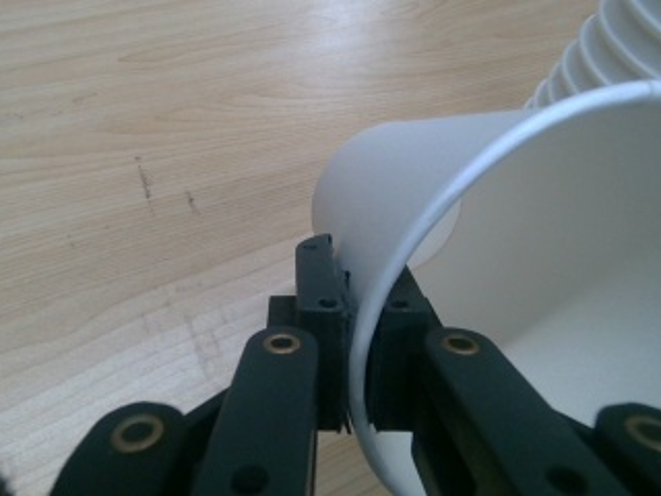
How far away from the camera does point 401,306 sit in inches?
3.31

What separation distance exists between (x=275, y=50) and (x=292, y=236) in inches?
5.79

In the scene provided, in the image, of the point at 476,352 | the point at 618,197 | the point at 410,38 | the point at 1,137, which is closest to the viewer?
the point at 476,352

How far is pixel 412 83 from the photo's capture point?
314mm

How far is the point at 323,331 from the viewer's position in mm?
79

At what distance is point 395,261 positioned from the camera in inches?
3.05

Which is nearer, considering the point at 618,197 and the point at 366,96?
the point at 618,197

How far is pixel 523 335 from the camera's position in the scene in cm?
17.0

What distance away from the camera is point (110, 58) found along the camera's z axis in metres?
0.28

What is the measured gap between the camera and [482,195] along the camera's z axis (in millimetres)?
180

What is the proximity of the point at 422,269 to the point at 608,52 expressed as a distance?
0.13 meters

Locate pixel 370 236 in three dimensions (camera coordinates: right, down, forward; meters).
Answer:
(0.008, -0.002, 0.090)

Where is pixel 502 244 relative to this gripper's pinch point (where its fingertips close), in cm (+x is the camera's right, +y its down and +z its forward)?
(6.5, -0.9, 6.2)

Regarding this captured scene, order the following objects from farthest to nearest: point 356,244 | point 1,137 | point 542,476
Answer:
point 1,137 → point 356,244 → point 542,476

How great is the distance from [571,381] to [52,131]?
0.916 ft

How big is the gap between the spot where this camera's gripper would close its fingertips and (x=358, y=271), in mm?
25

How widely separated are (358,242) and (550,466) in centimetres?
5.5

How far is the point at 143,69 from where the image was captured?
278 millimetres

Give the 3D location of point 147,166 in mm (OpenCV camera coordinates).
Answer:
(-103, -46, 245)

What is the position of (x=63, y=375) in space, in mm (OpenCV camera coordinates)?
(-118, 56, 188)

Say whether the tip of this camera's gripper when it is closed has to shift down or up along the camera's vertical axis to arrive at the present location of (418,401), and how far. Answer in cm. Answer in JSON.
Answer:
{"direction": "down", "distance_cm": 1.9}

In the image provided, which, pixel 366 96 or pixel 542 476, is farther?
pixel 366 96

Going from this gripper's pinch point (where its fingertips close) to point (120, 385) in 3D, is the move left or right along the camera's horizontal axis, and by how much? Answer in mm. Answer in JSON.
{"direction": "left", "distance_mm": 93}

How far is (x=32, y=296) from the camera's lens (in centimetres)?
20.1

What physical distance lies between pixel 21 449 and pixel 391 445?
166mm

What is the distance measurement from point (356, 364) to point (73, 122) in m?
0.25

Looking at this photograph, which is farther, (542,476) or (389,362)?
(389,362)
